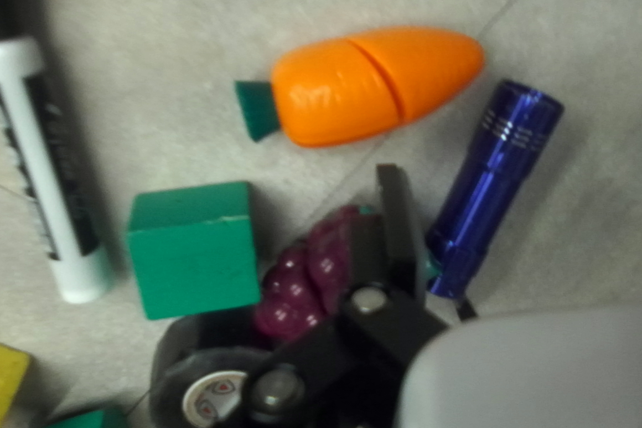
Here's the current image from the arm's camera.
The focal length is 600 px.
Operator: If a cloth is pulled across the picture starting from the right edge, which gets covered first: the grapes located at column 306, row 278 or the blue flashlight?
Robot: the blue flashlight
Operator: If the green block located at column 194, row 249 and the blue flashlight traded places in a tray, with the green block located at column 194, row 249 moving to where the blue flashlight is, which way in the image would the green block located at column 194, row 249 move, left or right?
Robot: right
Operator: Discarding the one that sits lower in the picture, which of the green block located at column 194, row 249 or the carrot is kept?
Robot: the carrot
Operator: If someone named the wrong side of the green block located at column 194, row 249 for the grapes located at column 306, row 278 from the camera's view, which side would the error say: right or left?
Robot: left
